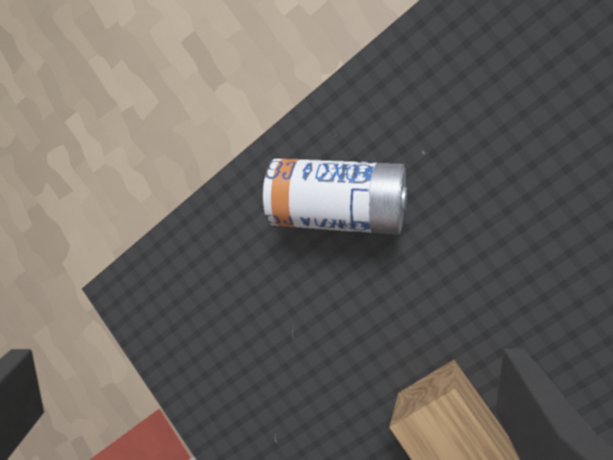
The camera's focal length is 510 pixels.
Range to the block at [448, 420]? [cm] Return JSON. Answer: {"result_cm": 17.0}
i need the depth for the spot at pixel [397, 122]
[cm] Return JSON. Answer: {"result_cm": 19.8}
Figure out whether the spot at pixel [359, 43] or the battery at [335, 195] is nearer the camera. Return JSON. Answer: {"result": "battery at [335, 195]"}
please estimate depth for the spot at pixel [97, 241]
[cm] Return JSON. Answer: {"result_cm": 116.5}
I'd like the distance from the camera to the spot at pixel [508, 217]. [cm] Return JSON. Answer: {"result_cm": 18.9}
